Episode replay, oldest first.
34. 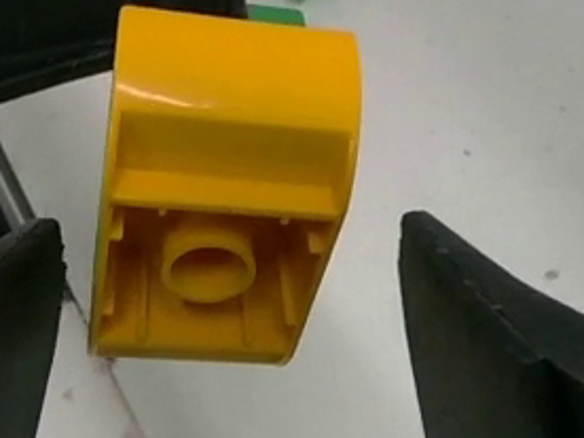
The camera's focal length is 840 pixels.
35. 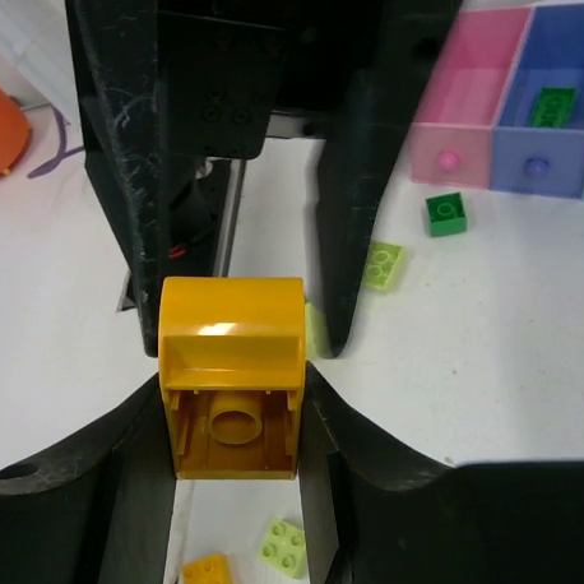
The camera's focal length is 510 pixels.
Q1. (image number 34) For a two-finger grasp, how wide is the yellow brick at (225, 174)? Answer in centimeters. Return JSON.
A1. {"result_cm": 3.2}

